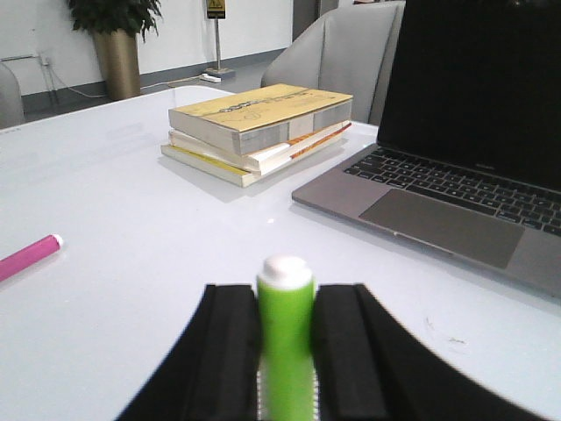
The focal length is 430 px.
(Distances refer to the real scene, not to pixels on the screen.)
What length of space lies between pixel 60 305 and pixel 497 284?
347mm

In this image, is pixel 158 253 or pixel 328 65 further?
pixel 328 65

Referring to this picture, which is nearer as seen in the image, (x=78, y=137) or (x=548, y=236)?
(x=548, y=236)

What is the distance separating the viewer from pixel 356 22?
0.976 meters

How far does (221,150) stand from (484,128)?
321 mm

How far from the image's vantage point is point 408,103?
0.577m

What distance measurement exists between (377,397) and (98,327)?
0.925 ft

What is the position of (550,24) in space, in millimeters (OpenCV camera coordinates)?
(292, -188, 466)

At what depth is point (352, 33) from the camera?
3.217 feet

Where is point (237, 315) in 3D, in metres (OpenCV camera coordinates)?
(-0.009, 0.026, 0.099)

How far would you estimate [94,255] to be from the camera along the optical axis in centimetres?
38.8

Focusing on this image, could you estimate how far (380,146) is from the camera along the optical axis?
1.992ft

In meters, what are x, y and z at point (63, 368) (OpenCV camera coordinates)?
(-0.138, 0.108, 0.280)

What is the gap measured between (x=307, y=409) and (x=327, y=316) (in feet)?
0.109

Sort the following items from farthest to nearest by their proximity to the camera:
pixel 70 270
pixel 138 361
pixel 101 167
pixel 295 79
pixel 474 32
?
pixel 295 79 → pixel 101 167 → pixel 474 32 → pixel 70 270 → pixel 138 361

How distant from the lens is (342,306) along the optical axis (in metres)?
0.104

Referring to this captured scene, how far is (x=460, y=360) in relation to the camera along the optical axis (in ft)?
0.950

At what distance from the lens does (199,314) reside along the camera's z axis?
10.0 centimetres

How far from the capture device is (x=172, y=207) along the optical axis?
46.4 cm

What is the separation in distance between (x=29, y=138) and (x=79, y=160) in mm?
131

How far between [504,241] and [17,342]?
1.321ft

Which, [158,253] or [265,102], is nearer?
[158,253]

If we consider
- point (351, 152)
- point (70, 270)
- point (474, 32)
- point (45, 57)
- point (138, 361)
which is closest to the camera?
point (138, 361)
